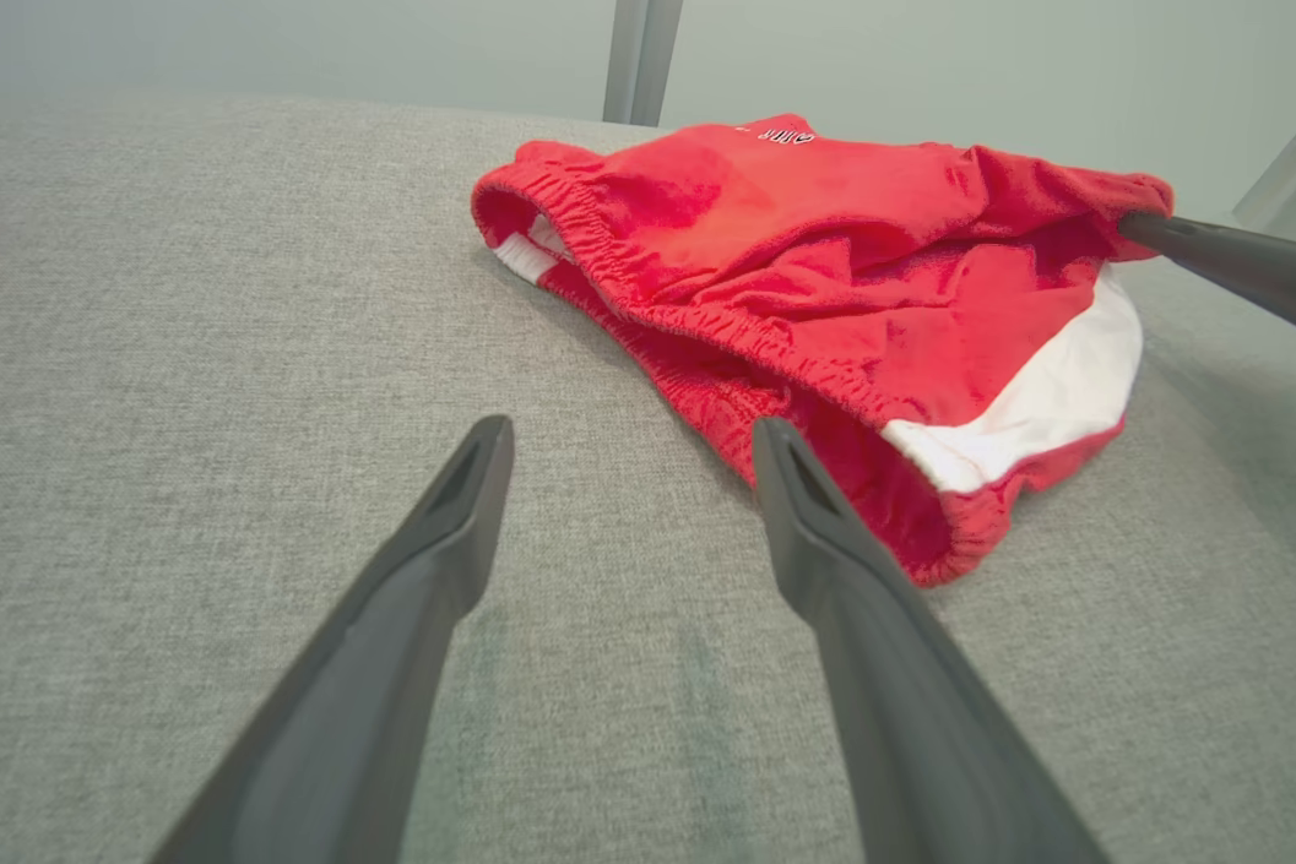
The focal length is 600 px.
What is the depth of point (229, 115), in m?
0.299
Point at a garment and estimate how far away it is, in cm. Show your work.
Pixel: (845, 286)
Opposite edges: (569, 300), (1127, 396)
Size in pixels = √((1127 - 569)² + (396 - 300)²) = 566 px
Physical size ≈ 20.0 cm
Distance from the camera = focal length · physical size / size in pixels = 600 · 20.0 / 566 = 21.2 cm
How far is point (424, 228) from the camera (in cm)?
23.6
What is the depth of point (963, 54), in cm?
67.9
